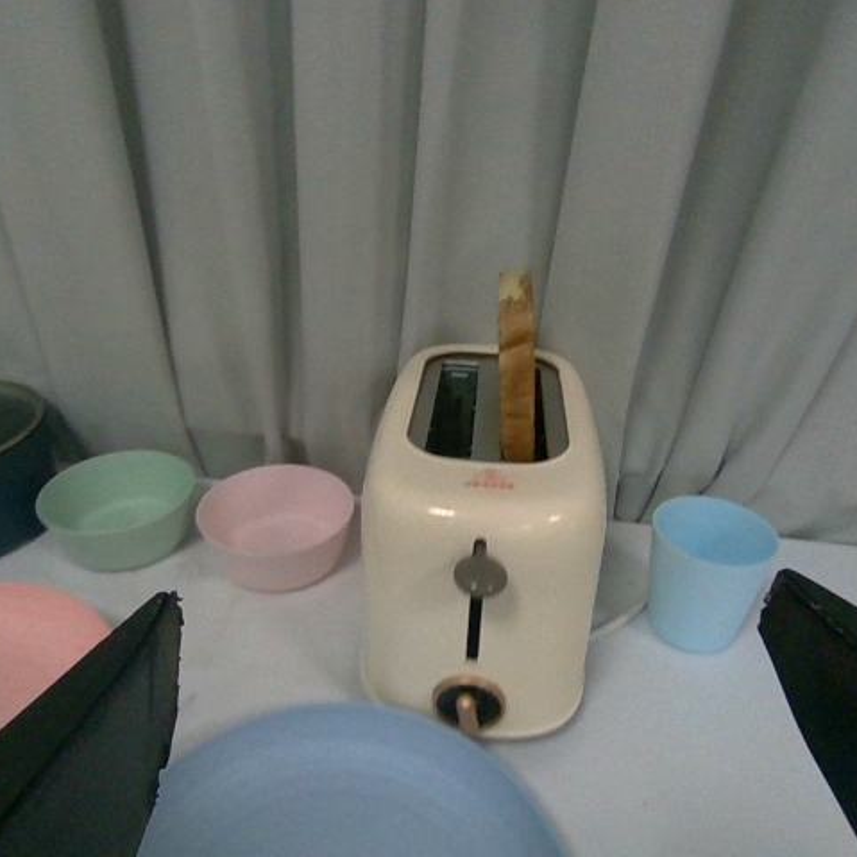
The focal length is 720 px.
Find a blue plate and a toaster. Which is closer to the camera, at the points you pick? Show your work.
Blue plate: pixel (342, 777), depth ≈ 37.6 cm
Toaster: pixel (482, 548), depth ≈ 33.4 cm
Compare the depths: 33.4 < 37.6
Closer to the camera: toaster
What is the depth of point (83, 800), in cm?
7.2
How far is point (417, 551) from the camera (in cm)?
34.9
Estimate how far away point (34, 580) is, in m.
0.529
